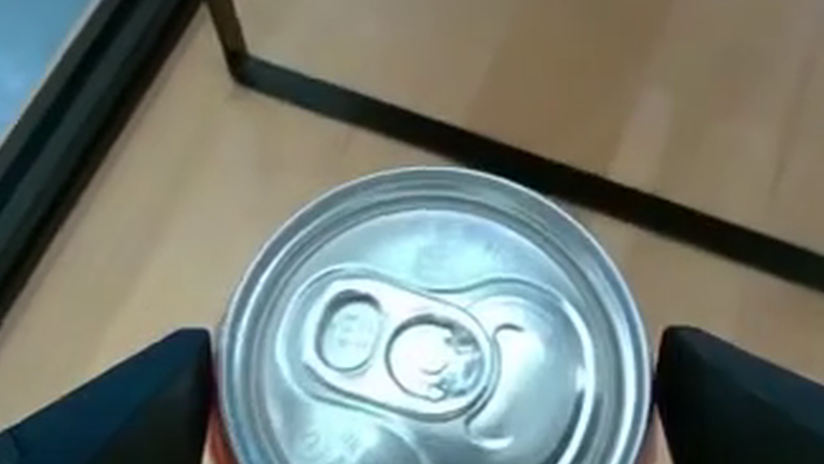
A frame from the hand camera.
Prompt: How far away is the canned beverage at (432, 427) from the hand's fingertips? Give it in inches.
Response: 0.4

